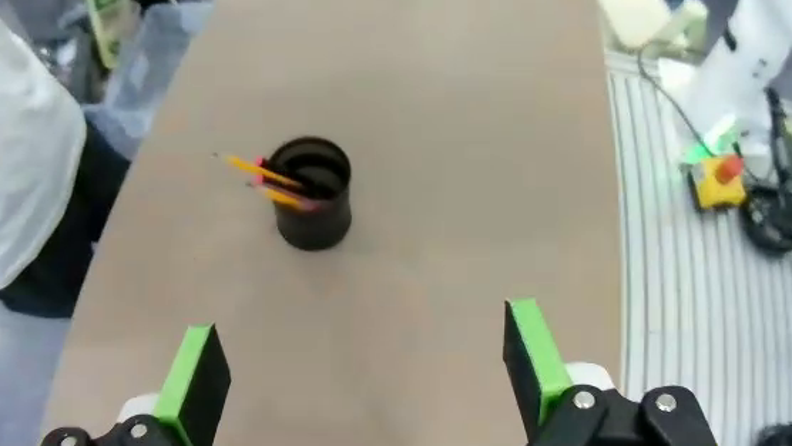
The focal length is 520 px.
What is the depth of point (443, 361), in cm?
49.4
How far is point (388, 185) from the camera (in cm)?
59.2
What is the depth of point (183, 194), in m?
0.58
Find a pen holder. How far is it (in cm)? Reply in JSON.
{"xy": [314, 161], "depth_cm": 51.8}
